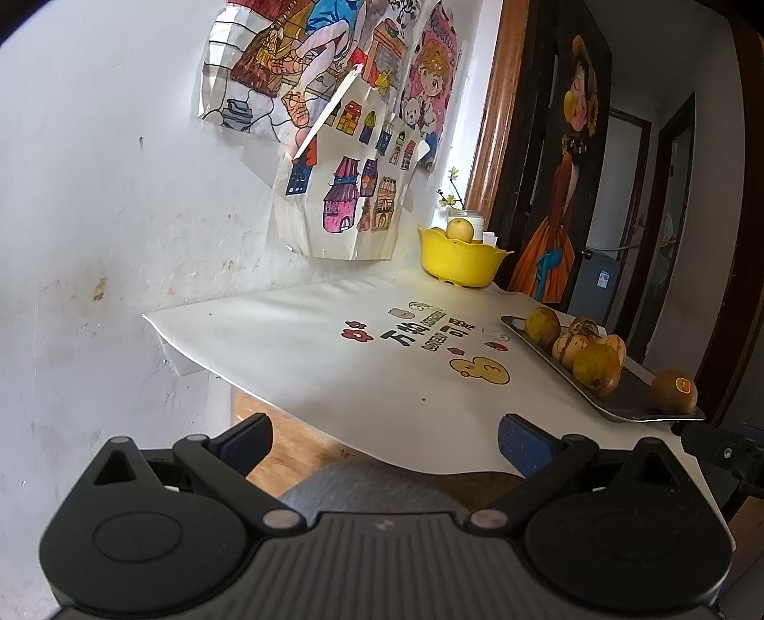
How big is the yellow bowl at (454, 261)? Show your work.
Physical size ≈ 16.7 cm
Opposite edges: (421, 249), (495, 272)
Apparent size = sqrt((495 - 421)^2 + (272 - 249)^2) = 77 px
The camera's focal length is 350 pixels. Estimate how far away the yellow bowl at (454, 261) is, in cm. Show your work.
Depth = focal length * physical size / apparent size = 350 * 16.7 / 77 = 75.9 cm
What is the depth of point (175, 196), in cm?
25.3
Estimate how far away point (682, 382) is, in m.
0.284
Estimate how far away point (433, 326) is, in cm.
43.1
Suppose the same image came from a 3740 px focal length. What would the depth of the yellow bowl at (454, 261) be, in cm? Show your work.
Depth = focal length * physical size / apparent size = 3740 * 16.7 / 77 = 811.1 cm
